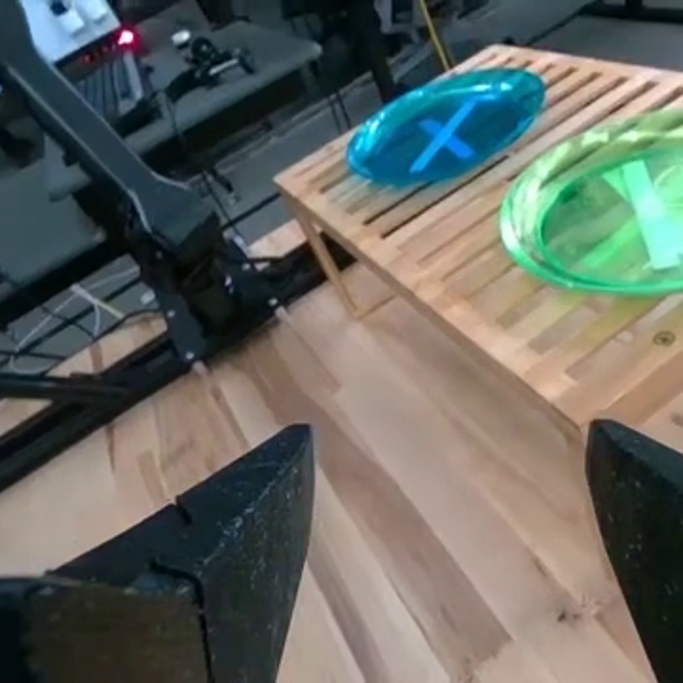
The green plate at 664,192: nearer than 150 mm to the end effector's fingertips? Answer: no
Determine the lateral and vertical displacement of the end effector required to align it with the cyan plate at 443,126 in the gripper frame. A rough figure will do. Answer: 26 mm to the right; 45 mm up
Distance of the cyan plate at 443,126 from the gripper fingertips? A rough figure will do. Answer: 431 mm
